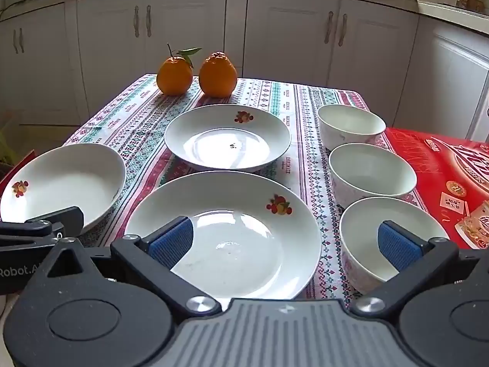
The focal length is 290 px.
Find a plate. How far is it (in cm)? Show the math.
Position in the image: (222, 135)
Edges: (164, 135), (290, 139)
Apparent size = √((290 − 164)² + (139 − 135)²) = 126 px
Actual size ≈ 17.9 cm
Depth = focal length × actual size / apparent size = 290 × 17.9 / 126 = 41.2 cm
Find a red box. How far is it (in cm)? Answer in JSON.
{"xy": [479, 197], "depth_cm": 40.3}
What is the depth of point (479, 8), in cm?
115.3
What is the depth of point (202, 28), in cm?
108.4
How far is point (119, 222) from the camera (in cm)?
27.1
